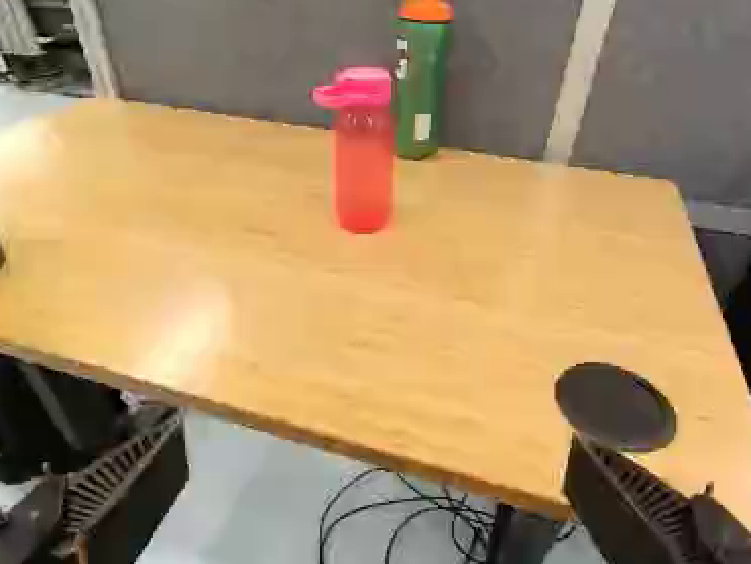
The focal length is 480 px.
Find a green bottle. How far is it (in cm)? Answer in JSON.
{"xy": [426, 15], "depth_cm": 64.6}
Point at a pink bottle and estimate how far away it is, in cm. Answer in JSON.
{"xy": [359, 94], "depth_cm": 49.5}
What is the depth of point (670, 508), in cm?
13.3
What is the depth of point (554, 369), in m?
0.432
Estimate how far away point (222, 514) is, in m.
1.026
